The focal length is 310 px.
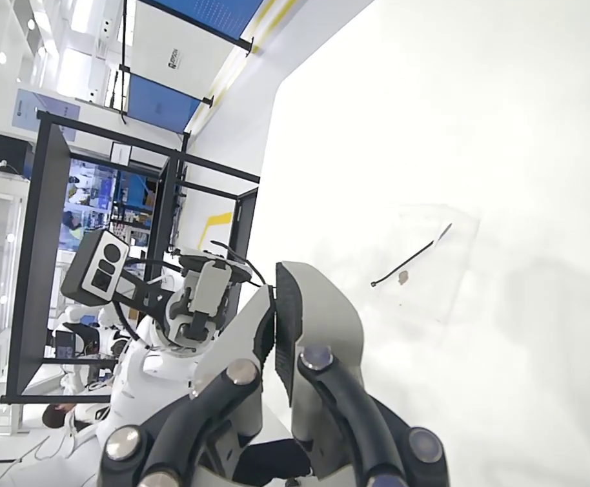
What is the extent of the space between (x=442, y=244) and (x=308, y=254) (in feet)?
0.721

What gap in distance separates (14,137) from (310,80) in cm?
450.4

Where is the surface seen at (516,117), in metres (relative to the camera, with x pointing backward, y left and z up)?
(-0.248, -0.172, 0.097)

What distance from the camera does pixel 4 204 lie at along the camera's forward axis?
14.114 ft

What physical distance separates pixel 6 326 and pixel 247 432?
620.6 centimetres

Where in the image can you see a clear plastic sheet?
(451,292)

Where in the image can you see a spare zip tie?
(419,252)

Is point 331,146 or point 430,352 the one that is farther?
point 331,146

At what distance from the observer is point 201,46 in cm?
332.3

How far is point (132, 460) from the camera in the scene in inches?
2.37

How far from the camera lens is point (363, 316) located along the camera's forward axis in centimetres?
34.3

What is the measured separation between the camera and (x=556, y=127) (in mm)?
222

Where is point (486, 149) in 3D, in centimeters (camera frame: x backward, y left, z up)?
(-26.6, -15.7, 7.5)

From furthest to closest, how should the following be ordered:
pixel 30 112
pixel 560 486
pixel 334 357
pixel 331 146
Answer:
pixel 30 112 > pixel 331 146 > pixel 560 486 > pixel 334 357

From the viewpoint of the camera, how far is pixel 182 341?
281 millimetres

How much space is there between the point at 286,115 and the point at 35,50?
550.9 centimetres

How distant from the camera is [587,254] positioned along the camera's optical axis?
190mm

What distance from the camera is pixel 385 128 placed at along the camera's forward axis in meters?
0.380

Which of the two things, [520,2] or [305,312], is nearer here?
[305,312]
